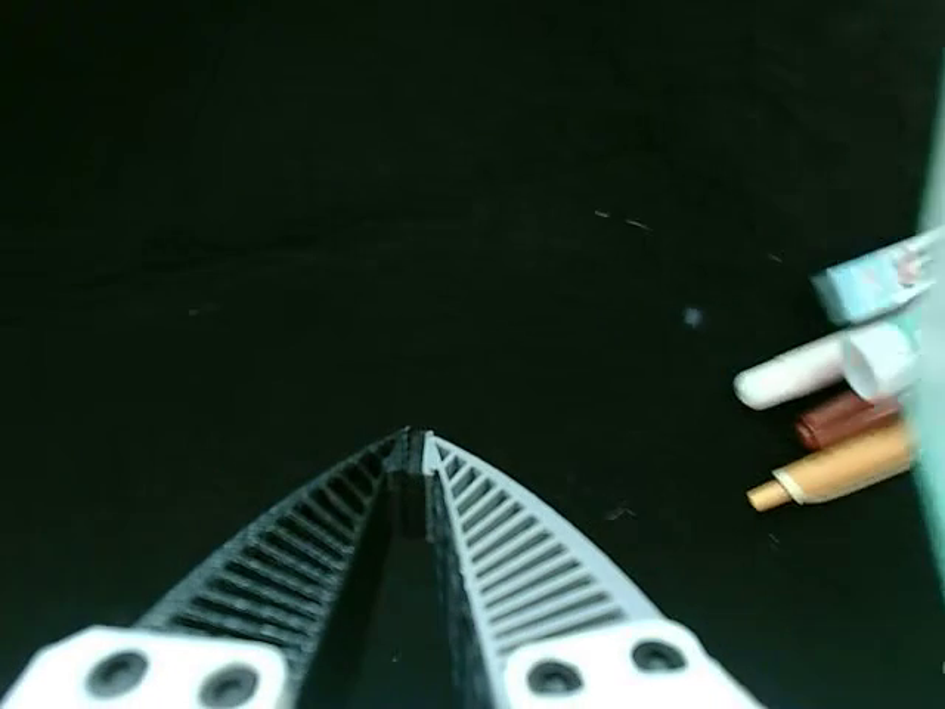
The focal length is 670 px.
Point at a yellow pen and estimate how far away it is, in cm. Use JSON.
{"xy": [836, 466], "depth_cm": 20.5}
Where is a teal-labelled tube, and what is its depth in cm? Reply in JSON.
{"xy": [876, 276], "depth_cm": 20.7}
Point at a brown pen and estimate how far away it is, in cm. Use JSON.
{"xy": [848, 420], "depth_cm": 20.5}
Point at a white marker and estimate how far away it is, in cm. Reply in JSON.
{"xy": [805, 371], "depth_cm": 20.9}
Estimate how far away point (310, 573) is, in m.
0.09
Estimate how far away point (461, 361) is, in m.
0.24
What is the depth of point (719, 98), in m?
0.23
